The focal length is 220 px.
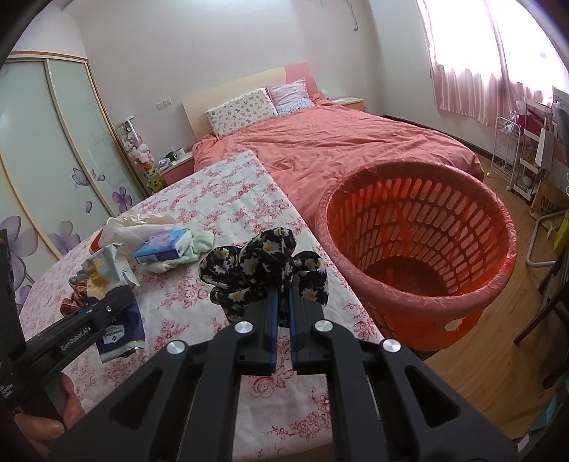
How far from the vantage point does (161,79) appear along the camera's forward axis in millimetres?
1651

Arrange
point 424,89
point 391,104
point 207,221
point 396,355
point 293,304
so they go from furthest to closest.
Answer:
point 391,104
point 424,89
point 207,221
point 293,304
point 396,355

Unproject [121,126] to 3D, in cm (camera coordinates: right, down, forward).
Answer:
(-175.0, -114.6, 167.1)

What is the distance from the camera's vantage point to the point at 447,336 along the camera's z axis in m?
0.169

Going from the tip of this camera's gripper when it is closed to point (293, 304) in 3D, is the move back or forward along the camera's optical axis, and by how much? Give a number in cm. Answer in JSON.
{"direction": "back", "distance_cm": 3.5}

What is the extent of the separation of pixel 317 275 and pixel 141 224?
29.6cm

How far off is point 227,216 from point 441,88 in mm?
2636

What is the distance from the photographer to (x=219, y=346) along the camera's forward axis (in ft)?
0.216

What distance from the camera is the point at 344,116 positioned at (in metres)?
1.516

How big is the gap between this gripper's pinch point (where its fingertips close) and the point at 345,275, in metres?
0.087

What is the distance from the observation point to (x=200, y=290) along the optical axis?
0.216 m

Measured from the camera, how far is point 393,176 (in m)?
0.330

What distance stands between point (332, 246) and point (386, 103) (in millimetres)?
3254

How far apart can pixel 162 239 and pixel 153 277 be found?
0.178 ft

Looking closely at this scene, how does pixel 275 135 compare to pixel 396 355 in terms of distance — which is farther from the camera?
pixel 275 135

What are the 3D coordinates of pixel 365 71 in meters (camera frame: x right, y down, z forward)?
(1.113, -2.188, 2.229)

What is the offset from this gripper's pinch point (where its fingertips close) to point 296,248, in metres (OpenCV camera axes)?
(0.013, -0.019, 0.096)

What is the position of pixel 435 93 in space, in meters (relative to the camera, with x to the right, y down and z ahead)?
(1.676, -1.528, 1.598)

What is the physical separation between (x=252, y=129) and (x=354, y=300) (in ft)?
6.567

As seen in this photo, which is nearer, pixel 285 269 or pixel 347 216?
pixel 285 269

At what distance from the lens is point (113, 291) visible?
0.484 ft

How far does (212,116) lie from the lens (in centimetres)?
190.1

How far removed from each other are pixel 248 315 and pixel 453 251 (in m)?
0.396

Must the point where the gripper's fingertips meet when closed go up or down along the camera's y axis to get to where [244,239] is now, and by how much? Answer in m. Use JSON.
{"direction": "up", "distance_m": 0.028}

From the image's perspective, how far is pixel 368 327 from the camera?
0.470 feet

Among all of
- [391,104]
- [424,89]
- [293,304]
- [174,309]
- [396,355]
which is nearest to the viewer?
[396,355]

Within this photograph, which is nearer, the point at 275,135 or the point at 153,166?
the point at 275,135
